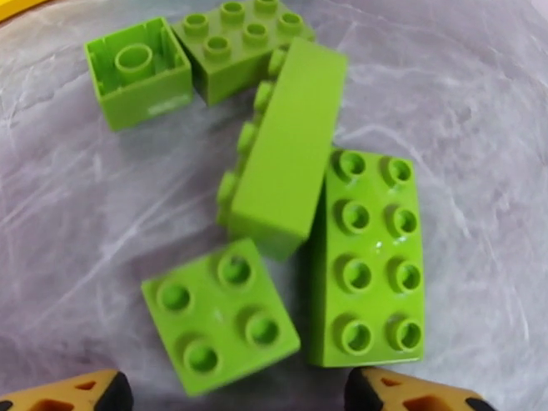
Q: Not the length, the width: how wide is the light green lego at (223, 323)?
A: For the light green lego at (223, 323), the width is 3.1 centimeters.
Q: how far away is the light green lego at (223, 323) from the camera in this shot
A: The light green lego at (223, 323) lies at roughly 8.3 centimeters from the camera.
Q: How far does the green brick at (140, 66) lie from the point of view of this shot?
A: The distance from the camera to the green brick at (140, 66) is 10.5 centimeters.
